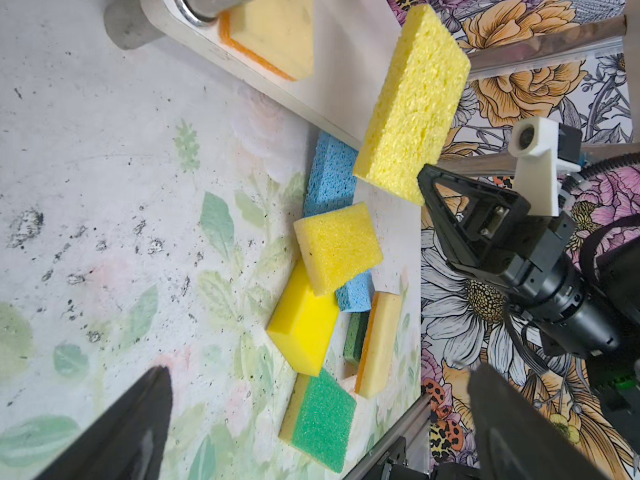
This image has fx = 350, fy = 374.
the thick yellow sponge at 428,71 length	12.0 centimetres
